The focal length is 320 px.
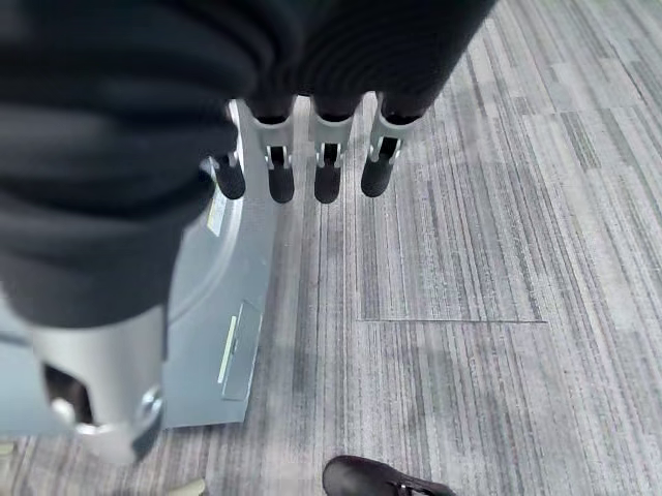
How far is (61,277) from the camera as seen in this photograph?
6.7 centimetres

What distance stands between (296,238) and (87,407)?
1.807 ft

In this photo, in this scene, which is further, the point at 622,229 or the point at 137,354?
the point at 622,229

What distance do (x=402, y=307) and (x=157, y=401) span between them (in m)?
0.466

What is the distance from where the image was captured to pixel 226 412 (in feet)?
1.446

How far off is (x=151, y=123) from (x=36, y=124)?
0.016m

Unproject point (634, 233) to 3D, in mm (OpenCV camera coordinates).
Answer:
(502, -54, 523)

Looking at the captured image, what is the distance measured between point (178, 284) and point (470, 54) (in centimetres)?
87.1

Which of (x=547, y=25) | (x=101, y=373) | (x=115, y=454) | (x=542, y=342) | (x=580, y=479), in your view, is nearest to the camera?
(x=101, y=373)

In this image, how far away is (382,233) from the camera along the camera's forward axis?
1.978 feet

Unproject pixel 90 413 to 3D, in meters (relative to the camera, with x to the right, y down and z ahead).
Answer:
(-0.067, 0.042, 0.093)

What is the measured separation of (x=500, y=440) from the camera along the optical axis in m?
0.433

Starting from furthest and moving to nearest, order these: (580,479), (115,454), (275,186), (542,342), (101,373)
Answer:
(542,342) > (580,479) > (275,186) > (115,454) > (101,373)

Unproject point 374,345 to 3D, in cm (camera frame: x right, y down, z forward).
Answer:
(8.2, 12.6, 51.5)

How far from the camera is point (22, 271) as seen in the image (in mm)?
65

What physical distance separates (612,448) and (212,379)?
514mm

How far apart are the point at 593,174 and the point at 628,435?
0.433 metres

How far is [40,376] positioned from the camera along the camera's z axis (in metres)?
0.234

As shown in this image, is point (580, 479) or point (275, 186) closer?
point (275, 186)

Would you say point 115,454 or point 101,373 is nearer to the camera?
point 101,373

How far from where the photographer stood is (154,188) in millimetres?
65

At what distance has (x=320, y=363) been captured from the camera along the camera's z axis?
0.519 m

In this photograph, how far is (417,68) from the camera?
0.075 metres
